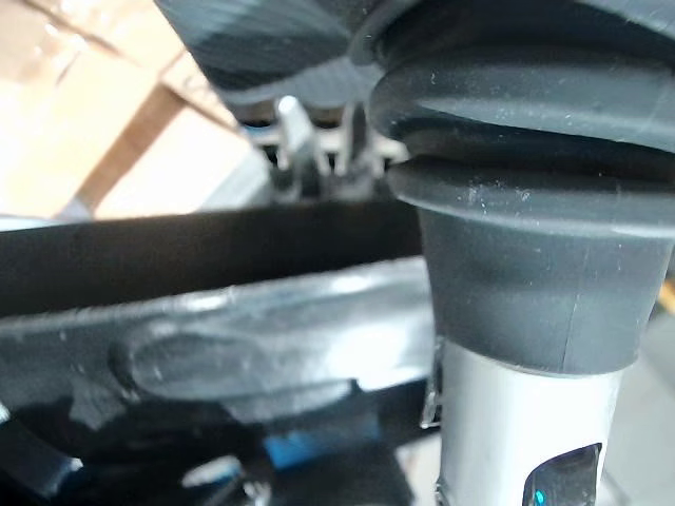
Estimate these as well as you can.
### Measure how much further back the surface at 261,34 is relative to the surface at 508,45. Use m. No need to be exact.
about 0.02 meters

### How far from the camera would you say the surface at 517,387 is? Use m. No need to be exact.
about 0.07 meters

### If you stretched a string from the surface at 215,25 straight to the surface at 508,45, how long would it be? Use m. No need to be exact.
about 0.05 meters

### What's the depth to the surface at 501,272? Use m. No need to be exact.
about 0.06 meters

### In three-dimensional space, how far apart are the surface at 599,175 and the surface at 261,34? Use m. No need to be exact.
about 0.07 meters

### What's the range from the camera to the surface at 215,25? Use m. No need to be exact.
about 0.06 meters

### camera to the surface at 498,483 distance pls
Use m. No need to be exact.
about 0.07 meters

